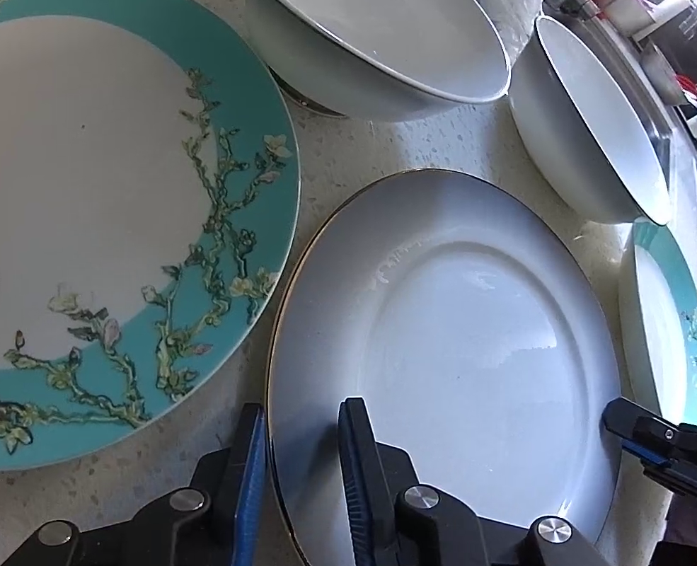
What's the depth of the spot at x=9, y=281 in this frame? About 10.2 centimeters.
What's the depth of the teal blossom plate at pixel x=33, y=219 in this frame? About 11.0 centimeters.
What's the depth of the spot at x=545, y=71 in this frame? About 21.4 centimeters.
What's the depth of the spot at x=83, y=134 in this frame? About 12.6 centimeters.
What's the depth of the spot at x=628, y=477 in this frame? About 23.5 centimeters.
